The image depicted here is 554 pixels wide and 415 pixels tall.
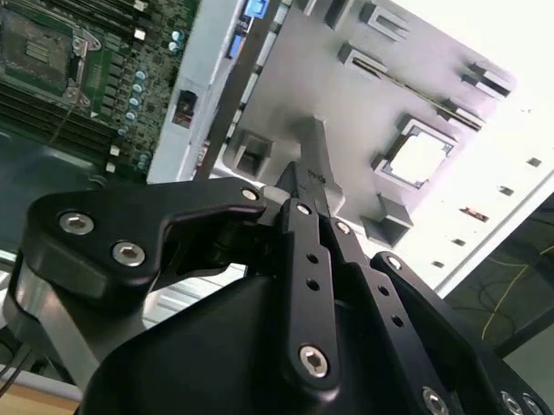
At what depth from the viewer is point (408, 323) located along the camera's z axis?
88 millimetres

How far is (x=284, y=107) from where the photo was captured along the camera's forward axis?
0.35 meters

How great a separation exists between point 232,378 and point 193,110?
152 millimetres

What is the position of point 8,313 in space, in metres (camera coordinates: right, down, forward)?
(-0.062, 0.025, 0.083)

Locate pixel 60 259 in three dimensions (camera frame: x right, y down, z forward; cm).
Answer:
(-4.1, 1.0, 6.7)

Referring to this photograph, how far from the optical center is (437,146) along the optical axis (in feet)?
1.15

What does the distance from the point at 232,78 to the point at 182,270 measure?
0.841 feet

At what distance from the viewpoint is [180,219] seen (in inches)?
3.60

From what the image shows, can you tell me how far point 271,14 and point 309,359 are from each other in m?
0.30

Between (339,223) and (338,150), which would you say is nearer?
(339,223)

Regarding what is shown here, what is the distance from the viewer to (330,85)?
1.100ft

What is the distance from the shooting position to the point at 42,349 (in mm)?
81

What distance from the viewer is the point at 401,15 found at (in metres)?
0.30

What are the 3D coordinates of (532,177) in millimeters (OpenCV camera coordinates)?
(277, -32, 387)

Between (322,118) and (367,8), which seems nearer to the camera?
(367,8)

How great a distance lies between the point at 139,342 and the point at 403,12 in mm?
330

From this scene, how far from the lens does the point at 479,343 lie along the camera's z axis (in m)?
0.10

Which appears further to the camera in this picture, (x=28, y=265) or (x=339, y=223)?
(x=339, y=223)

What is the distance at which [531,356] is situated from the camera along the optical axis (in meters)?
1.68

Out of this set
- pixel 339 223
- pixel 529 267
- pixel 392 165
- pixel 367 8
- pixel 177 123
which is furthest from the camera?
pixel 529 267

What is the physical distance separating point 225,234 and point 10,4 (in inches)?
12.99

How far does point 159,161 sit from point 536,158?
382 millimetres

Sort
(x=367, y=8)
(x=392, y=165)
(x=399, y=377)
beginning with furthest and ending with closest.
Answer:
(x=392, y=165)
(x=367, y=8)
(x=399, y=377)
